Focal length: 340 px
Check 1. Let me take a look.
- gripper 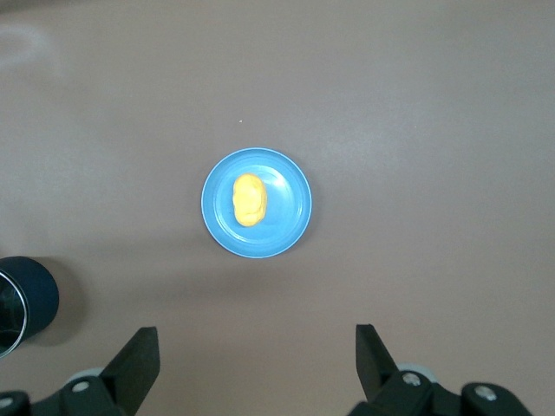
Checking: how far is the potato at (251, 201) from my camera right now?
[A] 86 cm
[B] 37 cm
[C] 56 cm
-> [C]
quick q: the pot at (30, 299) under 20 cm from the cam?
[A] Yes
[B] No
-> [B]
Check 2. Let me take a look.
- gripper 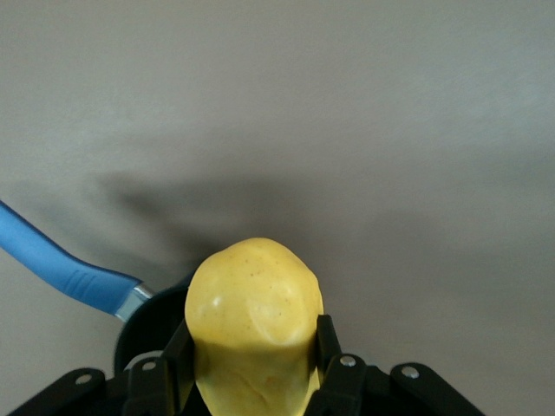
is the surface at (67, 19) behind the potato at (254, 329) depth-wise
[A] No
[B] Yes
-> [B]
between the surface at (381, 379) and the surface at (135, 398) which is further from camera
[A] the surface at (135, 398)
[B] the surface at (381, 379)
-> [B]
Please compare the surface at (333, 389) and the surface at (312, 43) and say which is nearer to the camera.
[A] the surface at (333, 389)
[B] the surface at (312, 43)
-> [A]
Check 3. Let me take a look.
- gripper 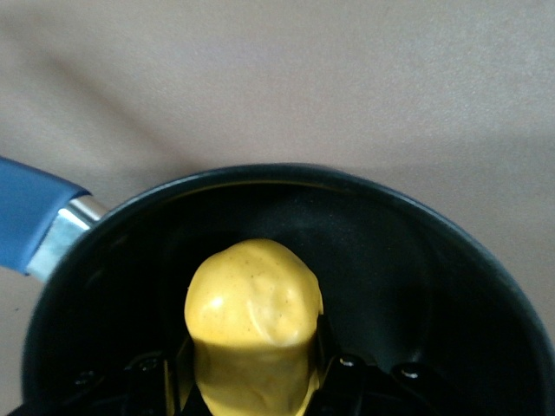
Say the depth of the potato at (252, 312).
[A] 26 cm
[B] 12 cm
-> [B]
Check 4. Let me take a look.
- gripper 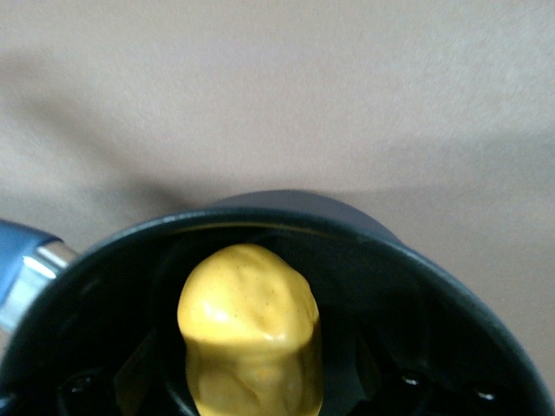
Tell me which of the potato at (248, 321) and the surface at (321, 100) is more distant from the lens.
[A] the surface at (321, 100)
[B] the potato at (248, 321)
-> [A]
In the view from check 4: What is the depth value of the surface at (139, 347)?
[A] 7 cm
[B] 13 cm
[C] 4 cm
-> [B]
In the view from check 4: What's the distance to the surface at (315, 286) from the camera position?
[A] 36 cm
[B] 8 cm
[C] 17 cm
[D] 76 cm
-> [C]
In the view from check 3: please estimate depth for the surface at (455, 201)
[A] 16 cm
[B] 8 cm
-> [A]
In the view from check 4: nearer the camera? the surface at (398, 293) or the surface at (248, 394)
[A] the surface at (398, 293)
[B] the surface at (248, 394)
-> [B]
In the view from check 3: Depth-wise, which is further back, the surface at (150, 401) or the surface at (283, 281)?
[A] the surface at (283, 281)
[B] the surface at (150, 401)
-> [A]
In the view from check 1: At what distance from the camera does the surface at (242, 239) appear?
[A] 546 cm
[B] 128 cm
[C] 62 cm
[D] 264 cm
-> [C]
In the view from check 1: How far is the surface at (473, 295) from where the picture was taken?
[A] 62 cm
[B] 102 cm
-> [A]
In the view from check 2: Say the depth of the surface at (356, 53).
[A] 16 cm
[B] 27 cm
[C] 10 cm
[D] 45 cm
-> [B]
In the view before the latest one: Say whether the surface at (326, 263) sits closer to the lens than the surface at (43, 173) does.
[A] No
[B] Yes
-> [A]
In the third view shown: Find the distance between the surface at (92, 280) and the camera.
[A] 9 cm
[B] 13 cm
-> [B]
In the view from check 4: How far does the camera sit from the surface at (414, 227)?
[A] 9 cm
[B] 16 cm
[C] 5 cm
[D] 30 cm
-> [B]
